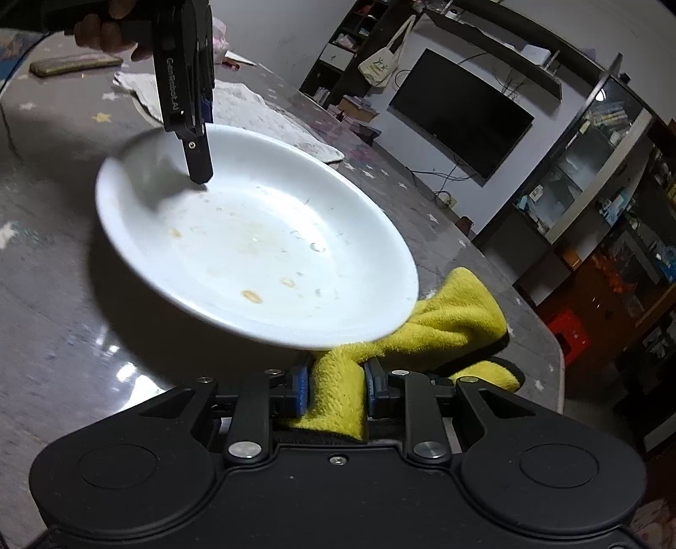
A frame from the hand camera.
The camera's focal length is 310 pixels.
Guess how far the surface at x=532, y=175 is from the lens.

151.3 cm

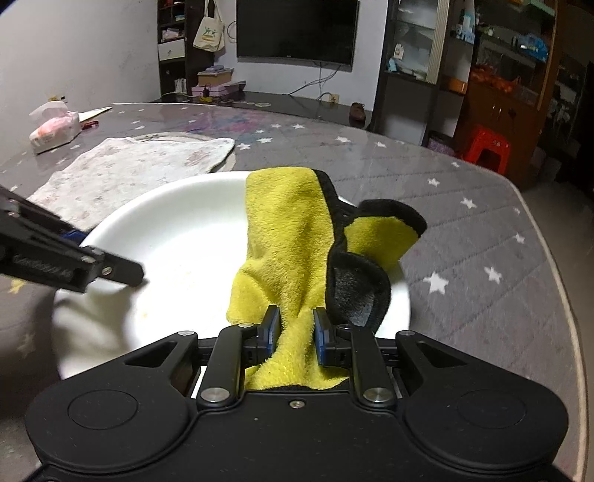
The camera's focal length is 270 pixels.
Guess how far the surface at x=496, y=211 is from the lens.

31.3 cm

